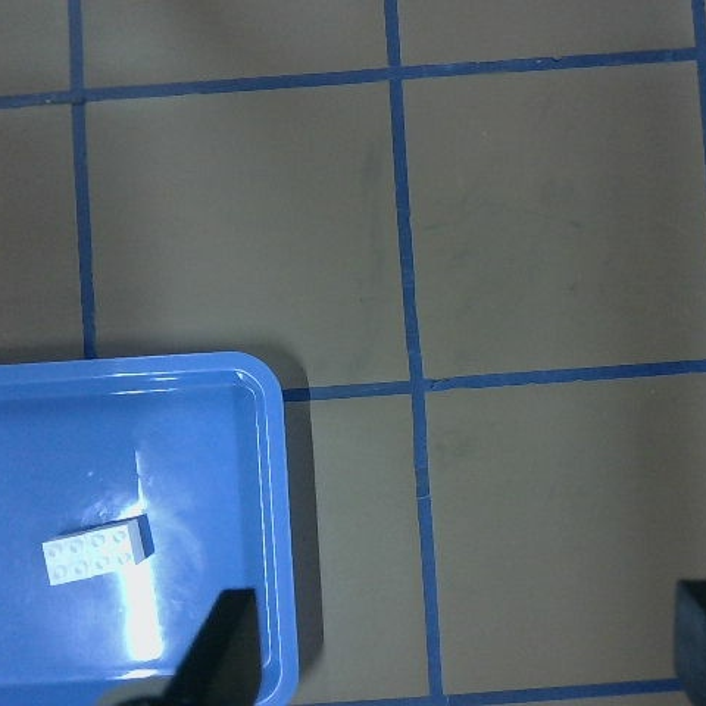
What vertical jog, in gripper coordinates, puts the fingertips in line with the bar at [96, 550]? The gripper should go 12.3cm down.
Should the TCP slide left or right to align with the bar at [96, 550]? It's left for the bar at [96, 550].
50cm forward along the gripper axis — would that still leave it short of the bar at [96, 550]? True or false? false
